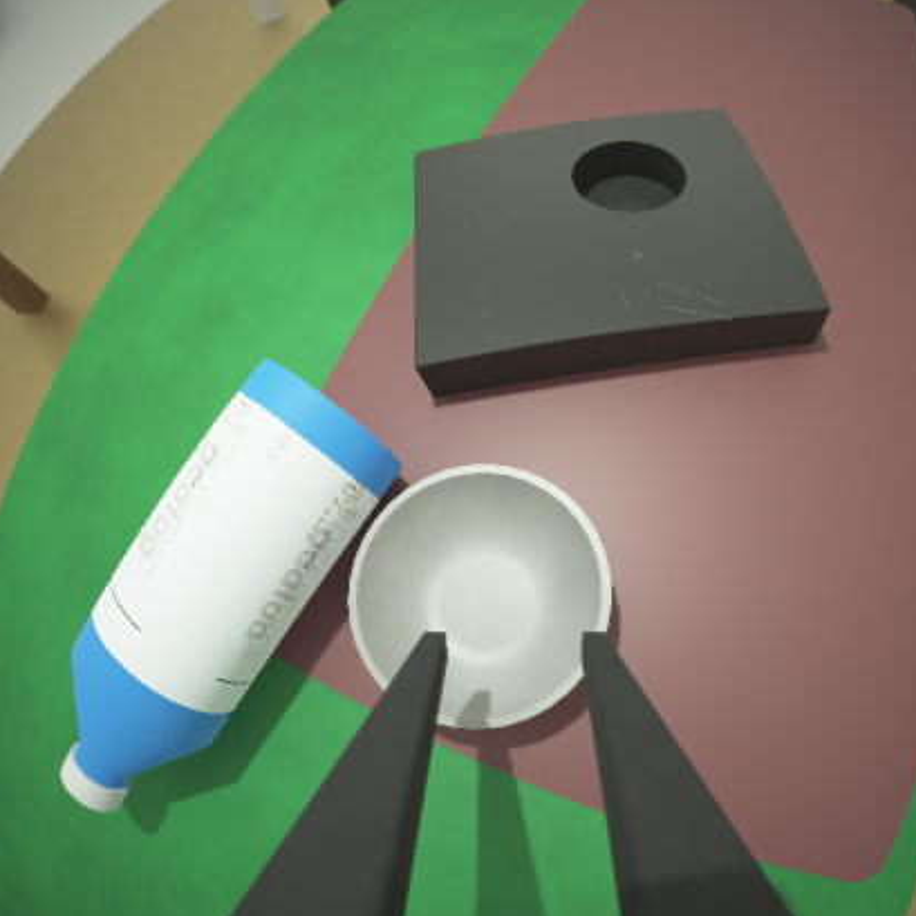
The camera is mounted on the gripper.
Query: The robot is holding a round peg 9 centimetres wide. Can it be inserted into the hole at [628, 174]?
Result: no
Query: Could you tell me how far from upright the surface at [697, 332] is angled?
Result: 2 degrees
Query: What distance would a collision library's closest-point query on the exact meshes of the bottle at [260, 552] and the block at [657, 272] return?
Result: 3 centimetres
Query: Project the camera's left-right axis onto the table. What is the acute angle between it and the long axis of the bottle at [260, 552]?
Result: 53 degrees
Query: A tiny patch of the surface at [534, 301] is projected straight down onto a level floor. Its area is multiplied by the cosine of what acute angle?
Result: 0 degrees
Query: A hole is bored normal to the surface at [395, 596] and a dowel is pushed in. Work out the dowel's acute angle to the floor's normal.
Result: 49 degrees
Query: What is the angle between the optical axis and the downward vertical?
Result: 27 degrees
